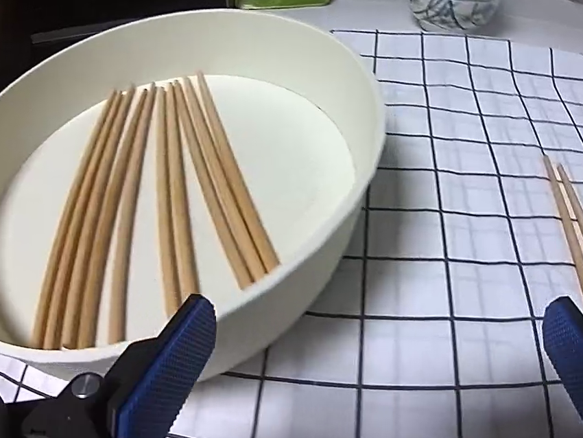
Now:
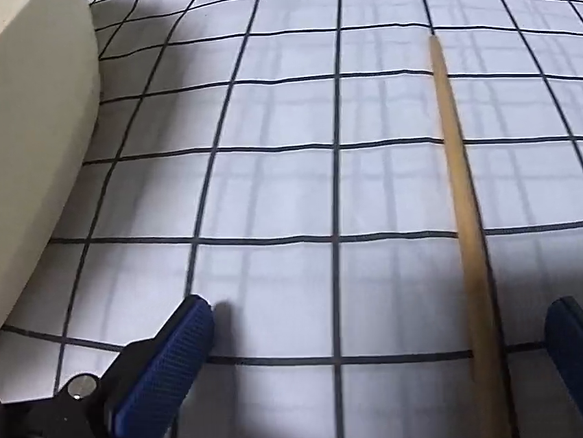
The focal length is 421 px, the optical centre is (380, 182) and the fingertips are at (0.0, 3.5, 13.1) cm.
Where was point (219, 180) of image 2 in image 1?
[449, 229]
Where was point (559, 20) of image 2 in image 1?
out of view
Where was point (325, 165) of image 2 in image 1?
[505, 226]
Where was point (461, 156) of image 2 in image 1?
[571, 228]
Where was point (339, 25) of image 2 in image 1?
[488, 139]
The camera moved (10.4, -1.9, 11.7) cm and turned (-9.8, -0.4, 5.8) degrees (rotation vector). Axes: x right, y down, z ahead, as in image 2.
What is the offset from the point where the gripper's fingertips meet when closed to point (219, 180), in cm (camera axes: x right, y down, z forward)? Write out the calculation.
Same point in image 1: (449, 229)
Lens distortion: small
Corrected for the turn = (449, 229) rotated by (9.8, 0.4, -5.8) degrees = (453, 150)
Shift in x = 453 - 219 = 234 px
Pixels from centre = 453 - 380 = 73 px
Depth = (focal length * move right - pixels from centre * move ahead) / shift = (421 * 10.4 - 73 * 11.7) / 234 = (4378.4 - 854.1) / 234 = 3524.3 / 234 = 15.1 cm
Right of the camera: about -6.1 cm
Down from the camera: about -0.1 cm
Offset = (right, down, depth) - fingertips = (-6.1, -0.1, 15.1) - (0.0, 3.5, 13.1) = (-6.1, -3.6, 2.0) cm
If I closed now, would that point be between the fingertips? no
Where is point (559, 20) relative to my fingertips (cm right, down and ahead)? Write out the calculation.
Same point in image 1: out of view, so can't triangulate
Depth: about 21.3 cm
Right of the camera: about 10.3 cm
Down from the camera: about -9.3 cm
Offset = (right, down, depth) - fingertips = (10.3, -9.3, 21.3) - (0.0, 3.5, 13.1) = (10.3, -12.8, 8.2) cm
If I closed now, would that point be between the fingertips? no
